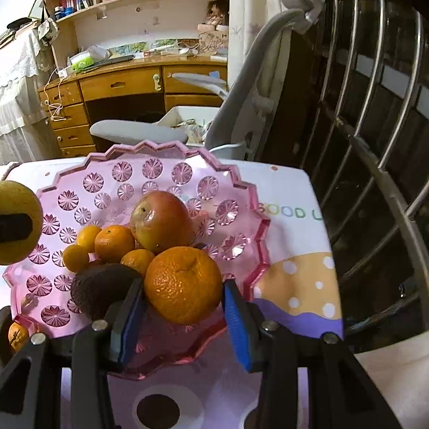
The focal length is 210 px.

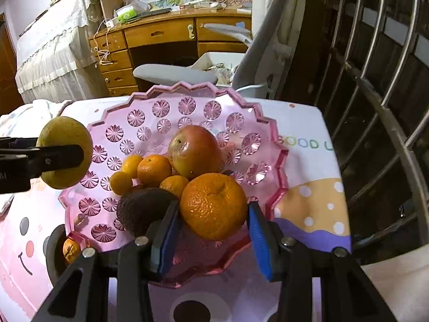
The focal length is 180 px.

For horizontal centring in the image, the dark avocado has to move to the right.
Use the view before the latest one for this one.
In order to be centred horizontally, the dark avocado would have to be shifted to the right.
